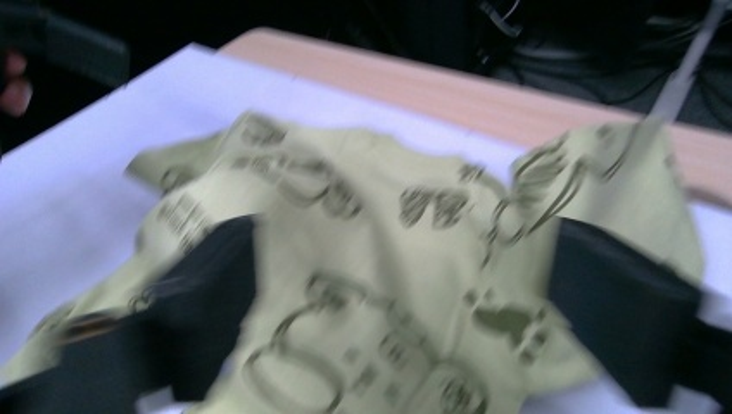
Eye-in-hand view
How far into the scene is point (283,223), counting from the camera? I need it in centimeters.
18.5 cm
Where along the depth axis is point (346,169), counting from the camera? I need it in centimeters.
28.0 cm
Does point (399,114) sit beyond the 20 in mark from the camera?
nope
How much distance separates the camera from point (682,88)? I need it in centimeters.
121.5 cm
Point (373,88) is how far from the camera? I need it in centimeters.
38.8 cm
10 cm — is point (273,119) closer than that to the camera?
nope
